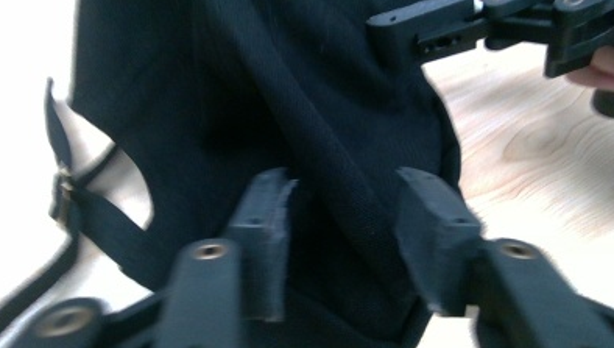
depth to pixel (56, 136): 7.2 inches
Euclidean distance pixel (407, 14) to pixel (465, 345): 5.3 inches
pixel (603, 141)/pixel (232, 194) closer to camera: pixel (232, 194)
